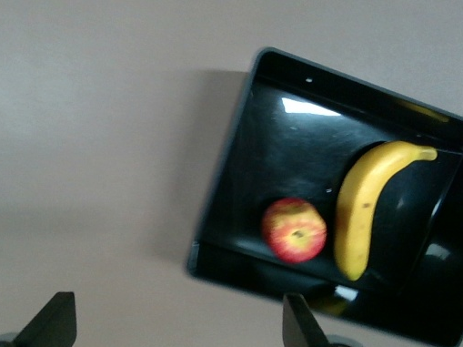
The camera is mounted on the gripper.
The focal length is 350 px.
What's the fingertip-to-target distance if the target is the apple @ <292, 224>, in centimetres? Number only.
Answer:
26.1
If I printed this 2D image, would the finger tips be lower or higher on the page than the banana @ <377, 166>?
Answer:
lower
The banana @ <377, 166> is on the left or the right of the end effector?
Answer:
right
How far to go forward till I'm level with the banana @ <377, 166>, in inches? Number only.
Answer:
10.0
